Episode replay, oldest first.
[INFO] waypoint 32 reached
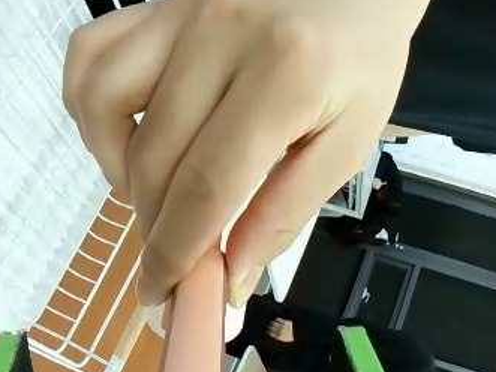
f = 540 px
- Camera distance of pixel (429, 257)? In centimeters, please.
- Approximately 506.5 centimetres.
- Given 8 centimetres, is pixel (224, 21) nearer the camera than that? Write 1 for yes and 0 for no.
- 0
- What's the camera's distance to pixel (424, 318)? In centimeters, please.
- Roughly 483.4 centimetres.
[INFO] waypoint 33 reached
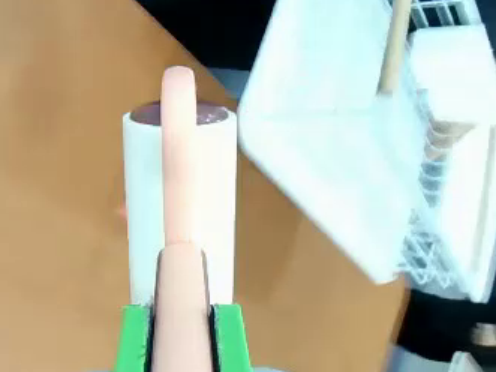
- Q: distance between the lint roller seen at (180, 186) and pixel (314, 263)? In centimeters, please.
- I'd say 67.6 centimetres.
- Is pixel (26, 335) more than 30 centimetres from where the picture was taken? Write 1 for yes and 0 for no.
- 1
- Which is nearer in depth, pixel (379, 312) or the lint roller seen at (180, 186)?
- It's the lint roller seen at (180, 186).
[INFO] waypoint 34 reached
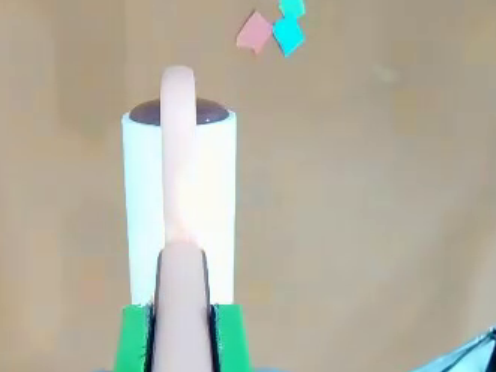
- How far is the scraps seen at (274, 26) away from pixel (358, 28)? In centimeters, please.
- They're about 8.9 centimetres apart.
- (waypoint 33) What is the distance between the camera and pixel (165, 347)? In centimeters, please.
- I'd estimate 12.3 centimetres.
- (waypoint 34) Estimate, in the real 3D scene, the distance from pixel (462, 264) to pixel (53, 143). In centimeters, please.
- Straight line: 52.3 centimetres.
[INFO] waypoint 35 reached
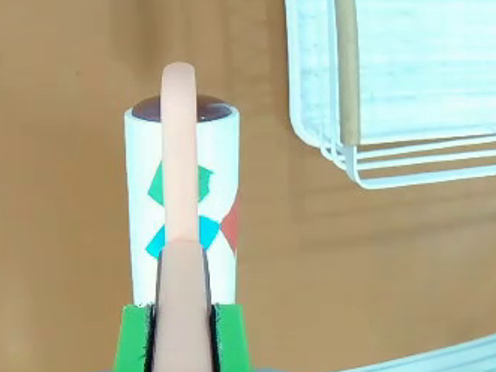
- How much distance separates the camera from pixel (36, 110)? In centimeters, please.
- Close to 43.3 centimetres.
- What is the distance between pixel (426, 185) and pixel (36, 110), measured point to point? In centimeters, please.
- I'd say 38.3 centimetres.
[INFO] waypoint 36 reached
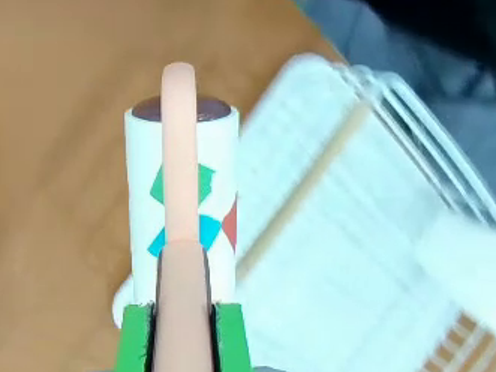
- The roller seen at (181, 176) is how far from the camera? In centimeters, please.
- I'd say 16.1 centimetres.
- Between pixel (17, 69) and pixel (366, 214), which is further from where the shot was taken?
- Pixel (366, 214) is more distant.
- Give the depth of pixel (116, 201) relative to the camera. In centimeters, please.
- It's 46.0 centimetres away.
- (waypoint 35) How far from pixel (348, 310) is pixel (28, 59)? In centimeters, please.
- Around 40.1 centimetres, point to point.
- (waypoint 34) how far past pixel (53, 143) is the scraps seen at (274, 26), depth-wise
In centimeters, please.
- I'd say 6.4 centimetres.
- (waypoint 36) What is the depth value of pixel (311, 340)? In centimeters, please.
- About 60.5 centimetres.
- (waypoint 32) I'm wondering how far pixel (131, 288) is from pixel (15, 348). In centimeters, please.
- Just about 66.6 centimetres.
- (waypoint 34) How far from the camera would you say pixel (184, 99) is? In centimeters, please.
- Maybe 16.1 centimetres.
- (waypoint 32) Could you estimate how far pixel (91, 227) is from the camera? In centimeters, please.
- Maybe 64.5 centimetres.
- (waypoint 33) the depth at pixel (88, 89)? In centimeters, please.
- 49.1 centimetres, roughly.
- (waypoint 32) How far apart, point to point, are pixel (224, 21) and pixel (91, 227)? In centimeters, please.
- My estimate is 52.2 centimetres.
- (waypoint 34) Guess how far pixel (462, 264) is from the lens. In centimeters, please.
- Its depth is about 65.1 centimetres.
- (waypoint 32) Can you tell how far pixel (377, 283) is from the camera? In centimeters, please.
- About 507.5 centimetres.
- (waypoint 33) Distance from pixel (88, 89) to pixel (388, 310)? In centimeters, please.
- Looks like 78.7 centimetres.
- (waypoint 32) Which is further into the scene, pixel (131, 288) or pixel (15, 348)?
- Looks like pixel (131, 288).
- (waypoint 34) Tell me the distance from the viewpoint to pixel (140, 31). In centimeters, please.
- 34.9 centimetres or so.
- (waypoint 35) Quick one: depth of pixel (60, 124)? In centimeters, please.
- About 44.1 centimetres.
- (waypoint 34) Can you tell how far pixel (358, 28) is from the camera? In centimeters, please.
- It's 44.9 centimetres away.
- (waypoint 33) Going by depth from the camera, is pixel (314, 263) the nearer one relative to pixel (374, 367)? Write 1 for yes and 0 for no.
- 1
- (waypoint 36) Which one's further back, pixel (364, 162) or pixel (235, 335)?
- I'd go with pixel (364, 162).
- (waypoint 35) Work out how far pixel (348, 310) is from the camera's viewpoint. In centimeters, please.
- I'd say 56.1 centimetres.
